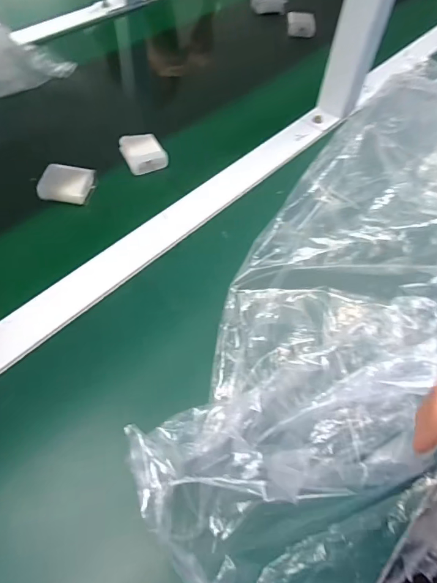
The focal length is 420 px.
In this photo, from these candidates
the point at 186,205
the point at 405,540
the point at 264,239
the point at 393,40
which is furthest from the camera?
the point at 393,40

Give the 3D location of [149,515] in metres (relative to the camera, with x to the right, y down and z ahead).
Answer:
(-0.036, 0.115, 0.214)

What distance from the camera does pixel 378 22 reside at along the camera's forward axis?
472mm

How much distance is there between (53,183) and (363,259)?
1.100ft

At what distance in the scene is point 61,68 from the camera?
22.87 inches

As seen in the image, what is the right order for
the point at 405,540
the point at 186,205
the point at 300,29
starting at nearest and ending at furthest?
the point at 405,540
the point at 186,205
the point at 300,29

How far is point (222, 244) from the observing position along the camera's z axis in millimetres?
429

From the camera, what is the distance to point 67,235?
1.420 ft

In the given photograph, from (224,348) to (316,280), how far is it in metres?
0.114

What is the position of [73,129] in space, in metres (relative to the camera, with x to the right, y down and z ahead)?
(-0.207, -0.231, 0.593)

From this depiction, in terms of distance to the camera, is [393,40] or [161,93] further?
[161,93]

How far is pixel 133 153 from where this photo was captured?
475mm

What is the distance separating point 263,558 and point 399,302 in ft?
0.807

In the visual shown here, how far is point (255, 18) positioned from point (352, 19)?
350 mm

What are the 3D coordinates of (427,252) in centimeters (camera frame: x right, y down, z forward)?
(21.8, -4.1, 43.4)

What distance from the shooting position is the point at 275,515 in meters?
0.286

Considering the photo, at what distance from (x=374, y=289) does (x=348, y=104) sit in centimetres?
28.7

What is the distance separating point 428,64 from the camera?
0.623m

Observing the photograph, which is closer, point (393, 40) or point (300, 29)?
point (300, 29)

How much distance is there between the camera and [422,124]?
0.562 m

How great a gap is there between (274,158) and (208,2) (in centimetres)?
94.0

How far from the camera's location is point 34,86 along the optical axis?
58.7cm

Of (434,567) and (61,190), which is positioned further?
(61,190)
